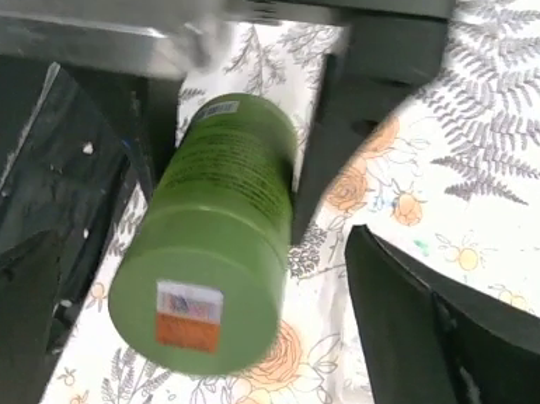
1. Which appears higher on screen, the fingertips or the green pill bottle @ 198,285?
the fingertips
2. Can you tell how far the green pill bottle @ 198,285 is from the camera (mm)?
148
